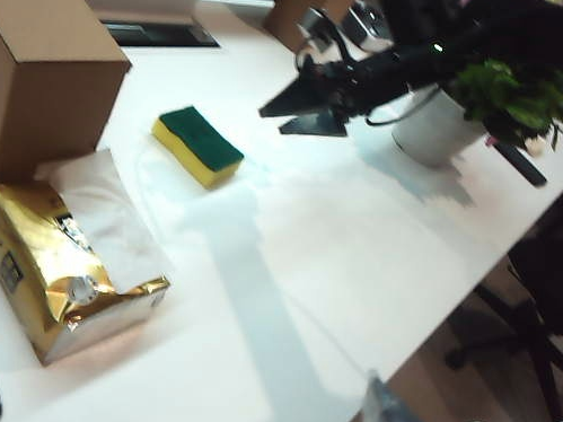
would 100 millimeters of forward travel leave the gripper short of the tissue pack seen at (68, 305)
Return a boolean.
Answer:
True
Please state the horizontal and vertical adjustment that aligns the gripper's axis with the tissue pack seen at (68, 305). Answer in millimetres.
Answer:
left: 107 and down: 168
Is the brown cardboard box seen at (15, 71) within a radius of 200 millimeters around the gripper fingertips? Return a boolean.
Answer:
False
